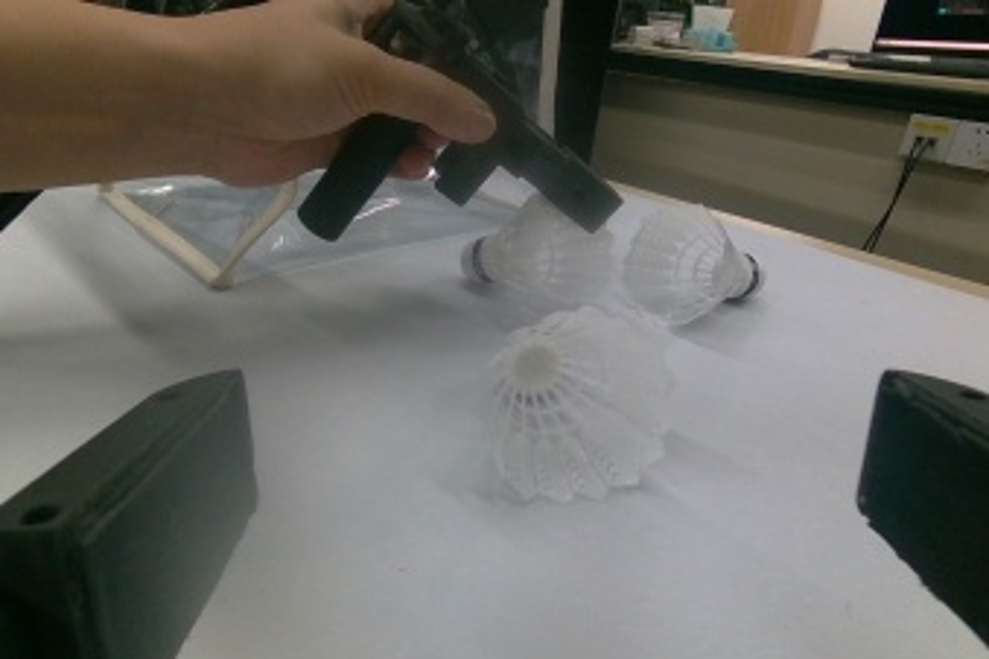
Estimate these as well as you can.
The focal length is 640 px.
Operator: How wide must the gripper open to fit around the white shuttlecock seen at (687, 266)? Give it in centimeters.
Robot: 6 cm.
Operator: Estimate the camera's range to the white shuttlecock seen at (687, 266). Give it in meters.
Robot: 0.33 m.
